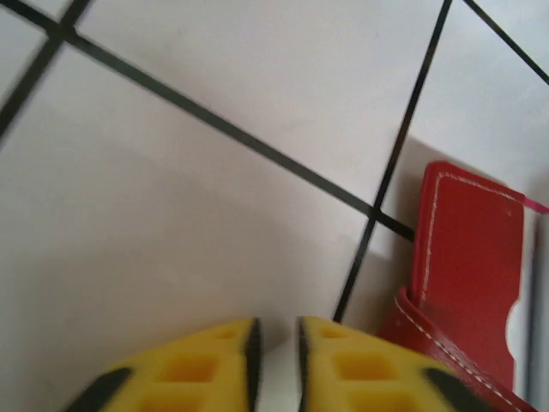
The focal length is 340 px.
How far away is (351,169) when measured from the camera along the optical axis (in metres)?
0.108

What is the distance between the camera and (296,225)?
10.0 cm

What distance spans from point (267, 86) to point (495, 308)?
11.1cm

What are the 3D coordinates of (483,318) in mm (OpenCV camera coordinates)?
(74, 39, 118)

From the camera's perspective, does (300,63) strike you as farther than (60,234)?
Yes

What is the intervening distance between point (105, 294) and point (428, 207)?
0.097 meters

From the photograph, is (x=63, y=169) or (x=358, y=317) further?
(x=358, y=317)

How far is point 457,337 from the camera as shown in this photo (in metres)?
0.112

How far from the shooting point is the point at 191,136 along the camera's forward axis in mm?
89

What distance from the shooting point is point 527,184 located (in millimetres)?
146

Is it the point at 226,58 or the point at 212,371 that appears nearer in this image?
the point at 212,371

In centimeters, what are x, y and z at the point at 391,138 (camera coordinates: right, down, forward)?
(4.1, -2.4, 11.6)

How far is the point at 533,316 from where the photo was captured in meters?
0.143

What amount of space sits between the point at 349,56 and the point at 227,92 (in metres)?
0.045

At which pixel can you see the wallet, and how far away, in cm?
[467, 257], 11.5 cm

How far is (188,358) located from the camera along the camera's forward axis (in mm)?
70

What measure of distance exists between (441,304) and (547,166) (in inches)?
3.82

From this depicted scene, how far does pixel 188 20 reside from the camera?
90mm
